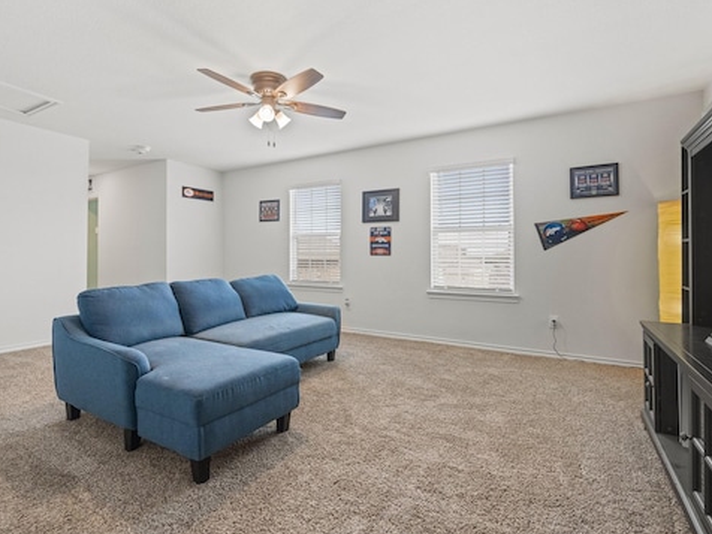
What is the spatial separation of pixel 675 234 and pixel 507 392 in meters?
1.89

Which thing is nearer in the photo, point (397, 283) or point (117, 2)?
point (117, 2)

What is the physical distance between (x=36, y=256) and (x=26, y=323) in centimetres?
78

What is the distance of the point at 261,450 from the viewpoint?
7.15 feet

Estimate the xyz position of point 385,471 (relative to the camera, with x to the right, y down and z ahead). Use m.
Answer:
(0.14, 1.02, 2.03)

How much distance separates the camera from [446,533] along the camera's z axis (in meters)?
1.61

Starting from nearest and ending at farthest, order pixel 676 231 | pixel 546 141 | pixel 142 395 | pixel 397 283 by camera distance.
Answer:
pixel 142 395 < pixel 676 231 < pixel 546 141 < pixel 397 283

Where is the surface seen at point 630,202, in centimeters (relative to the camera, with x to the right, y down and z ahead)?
(261, -63, 395)

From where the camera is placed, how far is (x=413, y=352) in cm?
443

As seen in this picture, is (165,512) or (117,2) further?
(117,2)

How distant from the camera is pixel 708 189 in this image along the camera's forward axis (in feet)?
7.88

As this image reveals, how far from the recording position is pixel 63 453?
208 cm

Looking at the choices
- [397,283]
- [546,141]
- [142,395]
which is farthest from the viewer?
[397,283]

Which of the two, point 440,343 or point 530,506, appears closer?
point 530,506

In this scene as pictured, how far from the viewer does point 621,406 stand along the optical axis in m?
2.96

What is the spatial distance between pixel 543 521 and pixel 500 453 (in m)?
0.54

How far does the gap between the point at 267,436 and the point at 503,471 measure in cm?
130

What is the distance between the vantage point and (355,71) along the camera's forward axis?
10.2 ft

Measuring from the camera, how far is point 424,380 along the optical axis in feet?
11.4

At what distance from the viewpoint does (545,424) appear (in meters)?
2.65

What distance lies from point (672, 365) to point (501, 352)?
2154mm

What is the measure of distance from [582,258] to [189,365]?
3838 mm

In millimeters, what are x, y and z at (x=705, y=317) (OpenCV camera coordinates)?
(2022, 289, 2455)
